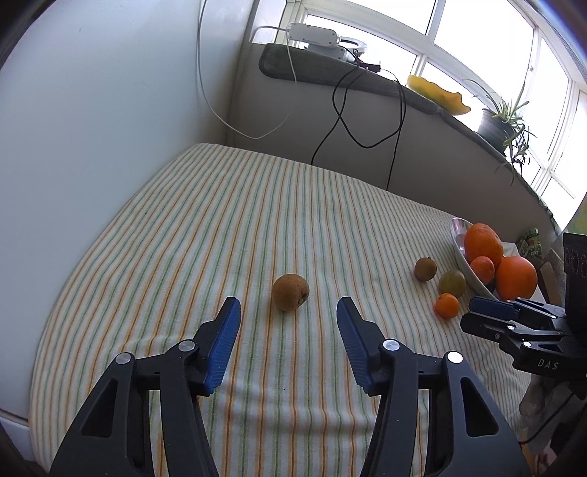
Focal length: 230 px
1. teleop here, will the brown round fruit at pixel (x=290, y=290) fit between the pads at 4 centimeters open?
Yes.
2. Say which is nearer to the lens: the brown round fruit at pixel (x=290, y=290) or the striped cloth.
The brown round fruit.
